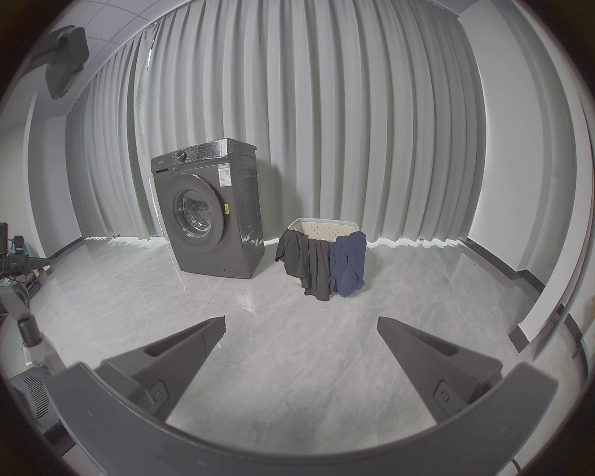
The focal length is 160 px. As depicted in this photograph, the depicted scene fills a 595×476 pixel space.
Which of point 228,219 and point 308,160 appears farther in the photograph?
point 308,160

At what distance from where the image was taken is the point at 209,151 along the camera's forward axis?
69.3cm

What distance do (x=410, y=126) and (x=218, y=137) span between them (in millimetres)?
1605

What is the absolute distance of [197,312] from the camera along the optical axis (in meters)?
0.75

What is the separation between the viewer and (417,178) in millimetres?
1195

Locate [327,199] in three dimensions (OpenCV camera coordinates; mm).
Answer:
(248, -323, 1335)

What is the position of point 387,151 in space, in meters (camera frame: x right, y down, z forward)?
(0.722, -0.697, 1.097)

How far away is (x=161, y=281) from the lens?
96.4cm

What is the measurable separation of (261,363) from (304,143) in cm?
140.6

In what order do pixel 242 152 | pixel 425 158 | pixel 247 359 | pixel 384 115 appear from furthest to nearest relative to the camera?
pixel 425 158 > pixel 384 115 > pixel 242 152 > pixel 247 359

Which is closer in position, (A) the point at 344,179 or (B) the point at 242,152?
(B) the point at 242,152

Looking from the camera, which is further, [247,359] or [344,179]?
[344,179]

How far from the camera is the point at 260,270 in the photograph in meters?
1.12

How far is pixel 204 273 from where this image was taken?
1.04m

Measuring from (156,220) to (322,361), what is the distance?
7.195ft

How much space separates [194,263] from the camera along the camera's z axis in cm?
101.2

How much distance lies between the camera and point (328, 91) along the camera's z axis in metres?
0.96

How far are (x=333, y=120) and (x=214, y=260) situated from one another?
1.32 meters

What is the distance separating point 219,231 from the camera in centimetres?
82.8

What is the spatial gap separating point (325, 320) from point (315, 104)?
1.44m

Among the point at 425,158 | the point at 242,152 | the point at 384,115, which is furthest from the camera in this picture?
the point at 425,158

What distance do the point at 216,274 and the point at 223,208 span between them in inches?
18.94

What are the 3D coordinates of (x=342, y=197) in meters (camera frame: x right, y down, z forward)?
(0.387, -0.348, 1.356)
